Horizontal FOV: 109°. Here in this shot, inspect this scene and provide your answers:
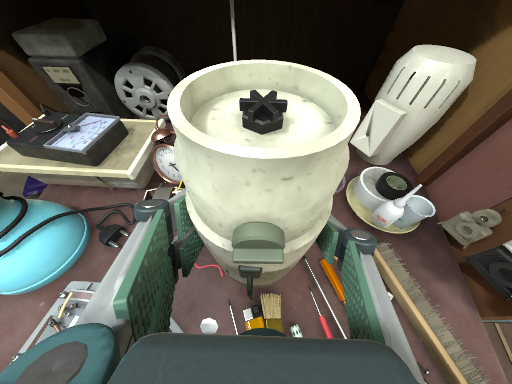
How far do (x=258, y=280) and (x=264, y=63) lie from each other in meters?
0.157

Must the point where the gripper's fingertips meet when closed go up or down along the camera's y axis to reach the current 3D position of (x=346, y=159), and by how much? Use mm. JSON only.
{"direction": "up", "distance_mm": 38}

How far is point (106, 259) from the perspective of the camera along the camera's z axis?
27.2 centimetres

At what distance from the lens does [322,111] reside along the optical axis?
10.0 cm

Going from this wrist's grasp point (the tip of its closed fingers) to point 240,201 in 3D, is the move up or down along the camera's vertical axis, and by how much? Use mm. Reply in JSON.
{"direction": "up", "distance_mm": 19}

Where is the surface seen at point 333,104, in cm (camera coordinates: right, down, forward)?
(3.9, -4.4, 9.2)

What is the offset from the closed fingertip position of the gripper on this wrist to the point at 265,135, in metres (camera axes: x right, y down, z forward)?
(0.003, -0.049, -0.088)

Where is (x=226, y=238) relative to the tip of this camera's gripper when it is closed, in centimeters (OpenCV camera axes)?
(-1.8, 0.3, -7.1)

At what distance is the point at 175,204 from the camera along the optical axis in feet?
0.392

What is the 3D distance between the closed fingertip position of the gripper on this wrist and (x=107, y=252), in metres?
0.258

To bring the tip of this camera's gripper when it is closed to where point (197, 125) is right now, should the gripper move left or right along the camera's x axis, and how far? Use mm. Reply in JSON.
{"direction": "left", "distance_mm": 30}

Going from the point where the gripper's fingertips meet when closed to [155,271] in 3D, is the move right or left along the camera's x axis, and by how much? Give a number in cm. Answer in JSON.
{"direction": "left", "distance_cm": 4.6}

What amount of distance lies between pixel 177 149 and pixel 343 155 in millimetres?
77

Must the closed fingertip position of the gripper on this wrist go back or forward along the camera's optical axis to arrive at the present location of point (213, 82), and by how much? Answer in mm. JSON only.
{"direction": "back", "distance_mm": 74}

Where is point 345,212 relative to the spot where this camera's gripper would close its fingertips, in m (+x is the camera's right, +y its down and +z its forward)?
(0.157, 0.014, 0.152)

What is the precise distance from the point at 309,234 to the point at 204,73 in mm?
104

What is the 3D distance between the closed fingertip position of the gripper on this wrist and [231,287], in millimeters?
138

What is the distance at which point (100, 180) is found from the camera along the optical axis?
318 millimetres

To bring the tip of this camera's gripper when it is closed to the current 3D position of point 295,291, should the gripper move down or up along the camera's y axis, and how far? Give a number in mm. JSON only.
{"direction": "down", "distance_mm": 113}

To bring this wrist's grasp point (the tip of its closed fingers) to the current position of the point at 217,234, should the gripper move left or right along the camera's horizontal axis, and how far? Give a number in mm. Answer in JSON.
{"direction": "left", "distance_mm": 23}
